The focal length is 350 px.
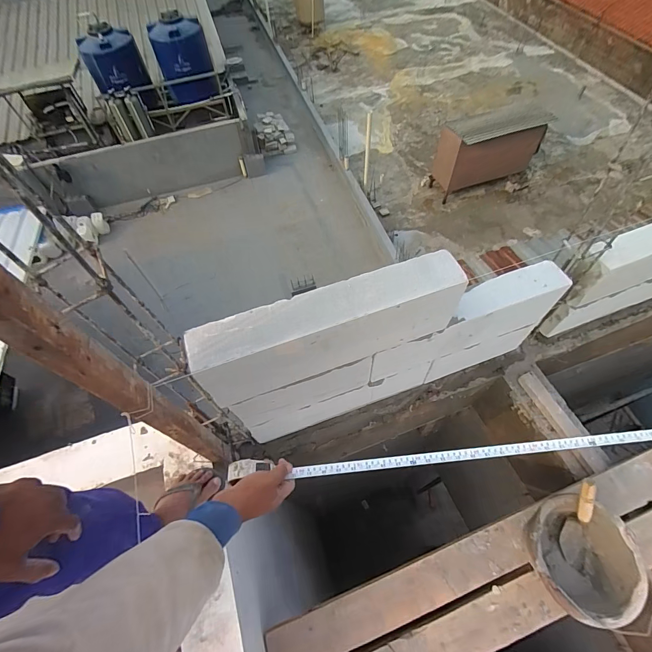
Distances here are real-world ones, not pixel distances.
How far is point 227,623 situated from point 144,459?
1.448 ft

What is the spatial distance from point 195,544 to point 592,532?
100.6 centimetres

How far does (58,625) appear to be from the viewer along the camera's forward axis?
28.1cm

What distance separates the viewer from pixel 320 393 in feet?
3.104

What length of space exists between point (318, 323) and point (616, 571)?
3.027ft

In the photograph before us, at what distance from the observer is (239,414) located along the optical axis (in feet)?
2.883

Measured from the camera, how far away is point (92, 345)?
1.562ft

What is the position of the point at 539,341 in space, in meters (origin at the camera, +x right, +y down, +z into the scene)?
(0.797, 0.061, 1.316)

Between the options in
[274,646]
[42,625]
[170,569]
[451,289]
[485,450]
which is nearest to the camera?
[42,625]

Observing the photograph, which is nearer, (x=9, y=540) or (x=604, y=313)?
(x=9, y=540)

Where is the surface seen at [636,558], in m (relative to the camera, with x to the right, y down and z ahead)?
(0.705, 0.529, 0.797)

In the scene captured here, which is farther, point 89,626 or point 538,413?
point 538,413

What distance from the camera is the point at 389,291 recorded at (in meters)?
0.740

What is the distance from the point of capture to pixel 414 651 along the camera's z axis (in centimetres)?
86.4

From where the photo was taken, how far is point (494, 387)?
138.7cm

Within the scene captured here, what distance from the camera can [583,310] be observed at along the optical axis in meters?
1.189

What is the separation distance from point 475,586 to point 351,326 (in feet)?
2.568

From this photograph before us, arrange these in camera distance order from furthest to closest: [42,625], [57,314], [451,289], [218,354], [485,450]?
[451,289], [218,354], [485,450], [57,314], [42,625]

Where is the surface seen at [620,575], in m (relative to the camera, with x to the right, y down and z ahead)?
(0.686, 0.582, 0.819)

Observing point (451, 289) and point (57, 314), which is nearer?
point (57, 314)

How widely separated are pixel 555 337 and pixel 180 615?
56.04 inches

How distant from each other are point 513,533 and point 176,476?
925 mm

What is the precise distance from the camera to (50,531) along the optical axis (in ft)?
1.507
